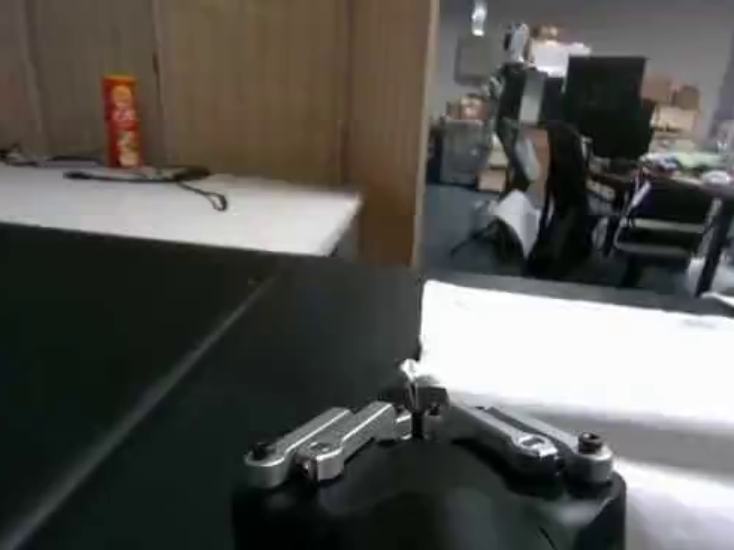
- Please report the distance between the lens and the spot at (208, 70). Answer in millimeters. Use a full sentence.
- In this image, the depth of the spot at (208, 70) is roughly 1309 millimeters.
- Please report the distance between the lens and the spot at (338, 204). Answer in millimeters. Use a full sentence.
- In this image, the depth of the spot at (338, 204) is roughly 1028 millimeters.
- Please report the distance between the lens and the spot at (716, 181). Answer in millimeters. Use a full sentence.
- In this image, the depth of the spot at (716, 181) is roughly 1820 millimeters.
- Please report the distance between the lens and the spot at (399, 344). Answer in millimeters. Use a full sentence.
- In this image, the depth of the spot at (399, 344) is roughly 436 millimeters.
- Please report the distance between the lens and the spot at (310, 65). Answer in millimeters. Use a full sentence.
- In this image, the depth of the spot at (310, 65) is roughly 1317 millimeters.
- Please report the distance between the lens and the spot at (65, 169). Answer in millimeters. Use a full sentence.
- In this image, the depth of the spot at (65, 169) is roughly 1151 millimeters.
